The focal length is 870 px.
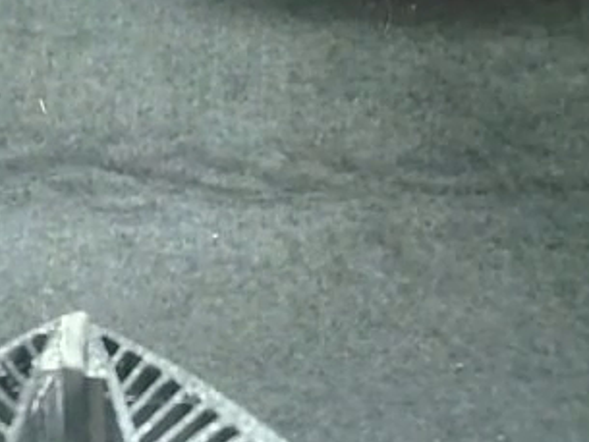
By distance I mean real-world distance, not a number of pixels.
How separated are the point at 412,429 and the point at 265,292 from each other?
33 millimetres

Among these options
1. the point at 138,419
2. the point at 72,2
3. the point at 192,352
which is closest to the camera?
the point at 138,419

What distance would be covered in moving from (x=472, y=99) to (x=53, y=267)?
0.290 feet

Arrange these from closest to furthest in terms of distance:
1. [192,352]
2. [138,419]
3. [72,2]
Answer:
[138,419]
[192,352]
[72,2]

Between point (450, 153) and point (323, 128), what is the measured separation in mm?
25

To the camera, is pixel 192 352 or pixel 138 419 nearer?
pixel 138 419

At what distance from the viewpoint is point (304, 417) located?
14.9 cm

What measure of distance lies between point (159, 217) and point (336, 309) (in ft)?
0.121

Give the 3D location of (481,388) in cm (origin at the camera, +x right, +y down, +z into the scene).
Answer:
(3.1, 2.8, 15.4)

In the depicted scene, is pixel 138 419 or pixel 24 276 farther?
pixel 24 276

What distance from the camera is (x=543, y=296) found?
16.2 cm

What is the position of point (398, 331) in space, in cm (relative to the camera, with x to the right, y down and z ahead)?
(1.8, 1.9, 15.7)

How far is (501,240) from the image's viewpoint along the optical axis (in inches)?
6.54

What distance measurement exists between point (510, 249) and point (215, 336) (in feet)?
0.184

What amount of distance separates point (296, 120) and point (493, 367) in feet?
0.192

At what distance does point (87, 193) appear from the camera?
16.3cm

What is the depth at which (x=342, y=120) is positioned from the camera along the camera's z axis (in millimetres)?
175

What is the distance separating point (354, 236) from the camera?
0.538 feet

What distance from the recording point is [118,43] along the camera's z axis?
0.586ft

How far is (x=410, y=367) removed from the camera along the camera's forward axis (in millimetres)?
154

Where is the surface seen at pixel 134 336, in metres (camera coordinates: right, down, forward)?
(-0.028, 0.020, 0.152)

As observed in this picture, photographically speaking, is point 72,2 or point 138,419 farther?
point 72,2

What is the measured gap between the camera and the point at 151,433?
9.8 cm
